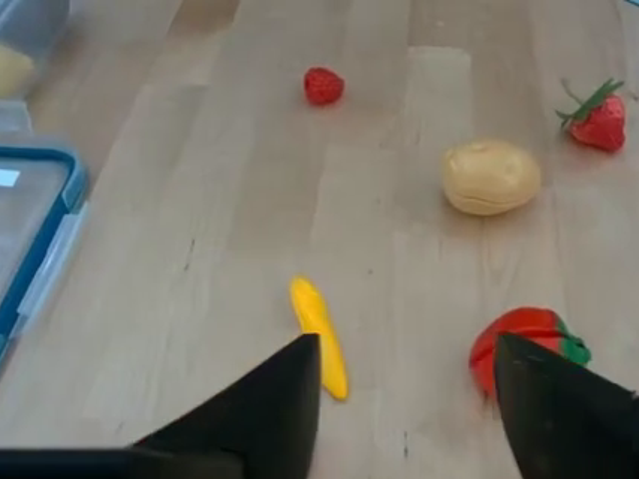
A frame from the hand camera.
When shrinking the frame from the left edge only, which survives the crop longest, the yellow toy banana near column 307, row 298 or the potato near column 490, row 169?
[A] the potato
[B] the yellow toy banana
[A] the potato

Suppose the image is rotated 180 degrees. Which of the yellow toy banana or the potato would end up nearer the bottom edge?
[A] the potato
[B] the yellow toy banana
[A] the potato

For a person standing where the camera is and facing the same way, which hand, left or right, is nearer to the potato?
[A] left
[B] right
[B] right

